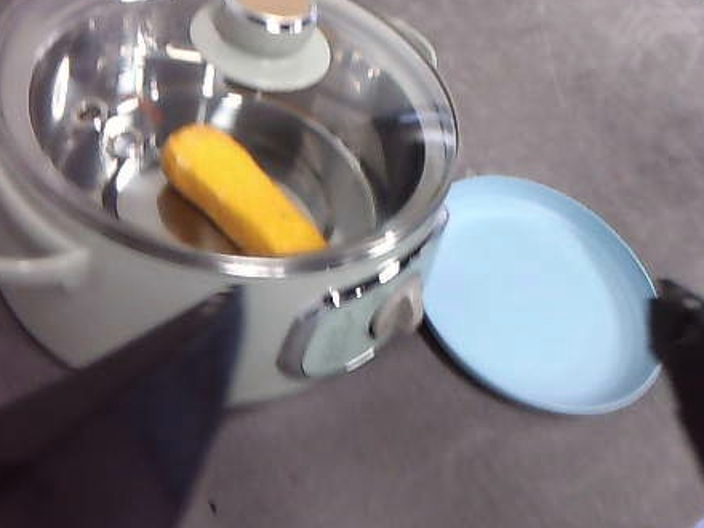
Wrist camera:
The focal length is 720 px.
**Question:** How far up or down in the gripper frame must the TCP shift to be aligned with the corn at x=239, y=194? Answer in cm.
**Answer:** 8.8 down

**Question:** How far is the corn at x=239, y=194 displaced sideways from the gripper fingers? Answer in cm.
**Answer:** 11.7 to the left

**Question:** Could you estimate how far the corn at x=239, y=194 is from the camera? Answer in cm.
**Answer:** 40.4

